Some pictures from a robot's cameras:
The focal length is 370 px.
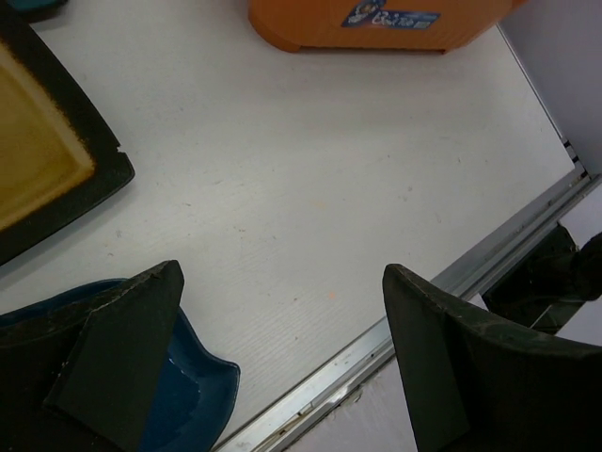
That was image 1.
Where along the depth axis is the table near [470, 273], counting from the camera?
463 millimetres
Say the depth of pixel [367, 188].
430 millimetres
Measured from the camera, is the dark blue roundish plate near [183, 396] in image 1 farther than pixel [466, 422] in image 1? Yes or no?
Yes
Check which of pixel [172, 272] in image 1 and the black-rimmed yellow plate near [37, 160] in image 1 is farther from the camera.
The black-rimmed yellow plate near [37, 160] in image 1
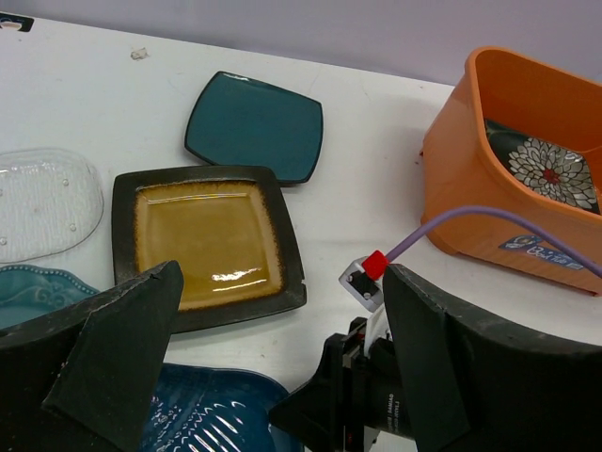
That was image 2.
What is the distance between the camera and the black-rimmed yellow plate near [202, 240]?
431 millimetres
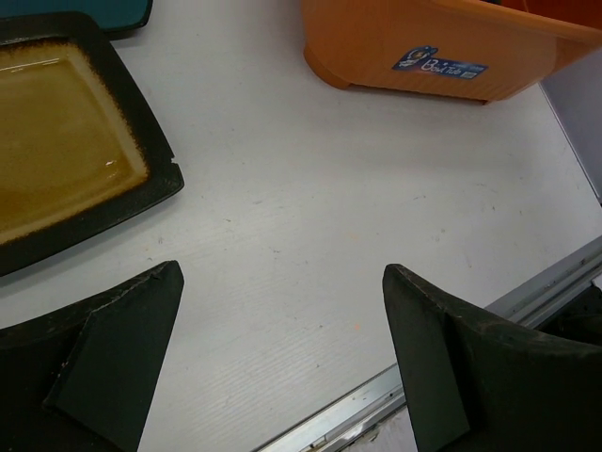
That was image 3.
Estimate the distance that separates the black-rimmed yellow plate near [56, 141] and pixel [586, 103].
772 millimetres
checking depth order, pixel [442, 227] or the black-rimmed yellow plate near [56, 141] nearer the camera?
The black-rimmed yellow plate near [56, 141]
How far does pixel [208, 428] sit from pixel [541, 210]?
524 millimetres
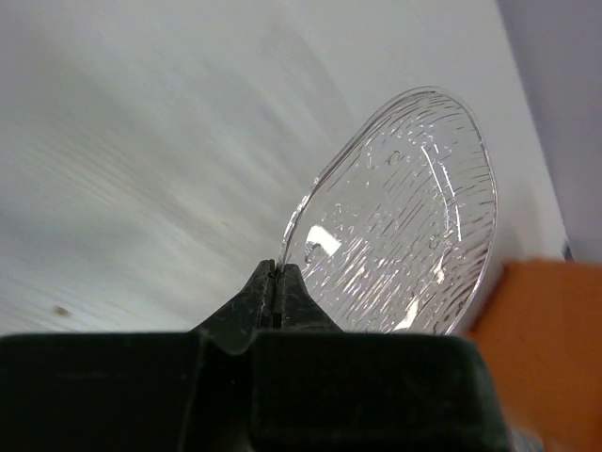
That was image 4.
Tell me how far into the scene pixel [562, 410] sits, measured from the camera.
378 millimetres
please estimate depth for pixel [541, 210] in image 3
531 millimetres
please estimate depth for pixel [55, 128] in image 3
317 millimetres
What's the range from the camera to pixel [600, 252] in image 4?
725 millimetres
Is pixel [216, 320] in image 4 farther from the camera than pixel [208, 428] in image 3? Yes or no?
No
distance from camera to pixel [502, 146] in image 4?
467 millimetres
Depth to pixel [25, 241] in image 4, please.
168 millimetres
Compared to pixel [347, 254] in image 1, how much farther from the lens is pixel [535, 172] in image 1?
150 millimetres
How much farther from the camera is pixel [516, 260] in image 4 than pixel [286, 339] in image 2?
142 millimetres
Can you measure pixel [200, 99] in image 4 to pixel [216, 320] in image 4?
161 millimetres
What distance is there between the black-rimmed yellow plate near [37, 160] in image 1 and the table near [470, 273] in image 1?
477 millimetres
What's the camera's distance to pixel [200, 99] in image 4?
211 millimetres
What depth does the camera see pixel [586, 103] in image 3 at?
616 millimetres
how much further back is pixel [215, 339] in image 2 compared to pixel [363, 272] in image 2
95 millimetres
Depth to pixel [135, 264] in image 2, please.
384 millimetres
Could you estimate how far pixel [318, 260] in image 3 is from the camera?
385 millimetres
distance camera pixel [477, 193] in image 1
496 millimetres
